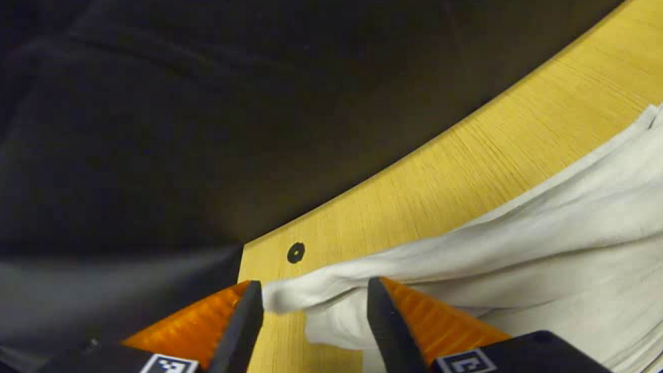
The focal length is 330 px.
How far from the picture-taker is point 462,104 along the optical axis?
0.248 metres

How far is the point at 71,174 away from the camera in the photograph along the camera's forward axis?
20.0cm

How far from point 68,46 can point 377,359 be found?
30.4 centimetres

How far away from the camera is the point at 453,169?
0.274m

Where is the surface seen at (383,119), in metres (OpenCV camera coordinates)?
(0.040, -0.058, 0.240)

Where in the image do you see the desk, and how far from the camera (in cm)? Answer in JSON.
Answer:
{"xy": [472, 162], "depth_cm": 26.5}

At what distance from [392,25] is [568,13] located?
173 millimetres

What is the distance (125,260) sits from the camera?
13.07 inches

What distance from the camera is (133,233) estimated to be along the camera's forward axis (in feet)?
0.966

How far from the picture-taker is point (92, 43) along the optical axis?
0.123 meters

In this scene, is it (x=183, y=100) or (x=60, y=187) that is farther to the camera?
(x=60, y=187)

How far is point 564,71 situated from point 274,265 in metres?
0.379

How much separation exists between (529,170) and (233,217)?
0.277 meters

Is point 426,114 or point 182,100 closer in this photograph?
point 182,100

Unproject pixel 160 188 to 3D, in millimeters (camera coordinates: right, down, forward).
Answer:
(-144, 6, 245)

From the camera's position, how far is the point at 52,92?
0.450 feet

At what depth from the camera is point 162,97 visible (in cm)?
17.0

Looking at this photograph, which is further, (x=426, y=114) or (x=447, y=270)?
(x=426, y=114)
